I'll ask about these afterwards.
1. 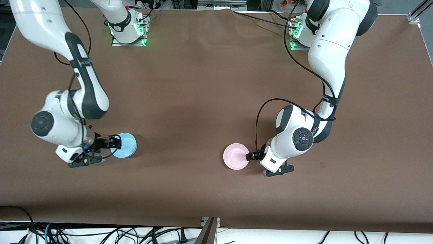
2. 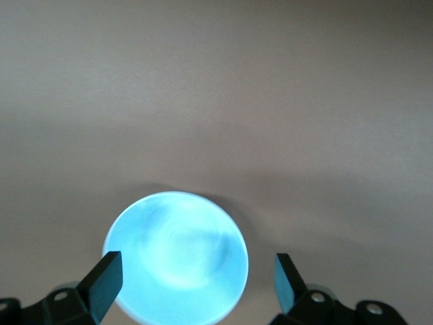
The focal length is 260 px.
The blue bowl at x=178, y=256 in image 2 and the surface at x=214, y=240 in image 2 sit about 3.9 centimetres from each other.
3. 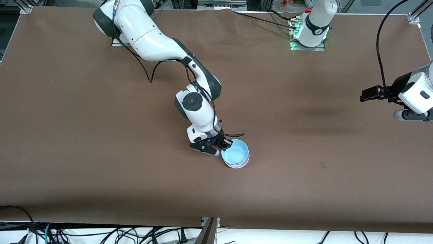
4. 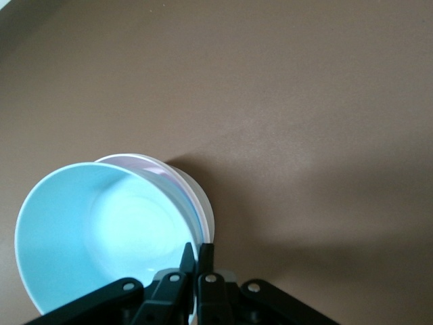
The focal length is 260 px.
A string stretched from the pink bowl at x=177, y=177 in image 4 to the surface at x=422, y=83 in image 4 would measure 17.0 centimetres.
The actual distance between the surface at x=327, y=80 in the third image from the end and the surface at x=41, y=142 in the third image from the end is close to 28.1 centimetres.
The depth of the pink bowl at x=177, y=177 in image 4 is 18.2 centimetres.
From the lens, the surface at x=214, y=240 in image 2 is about 25.0 centimetres away.
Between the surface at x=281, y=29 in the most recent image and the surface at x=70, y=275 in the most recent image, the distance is 23.6 centimetres.
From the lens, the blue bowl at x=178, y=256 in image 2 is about 25.3 centimetres away.
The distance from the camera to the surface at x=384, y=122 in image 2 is 23.5 centimetres.
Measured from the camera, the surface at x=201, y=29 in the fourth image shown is 22.4 centimetres away.
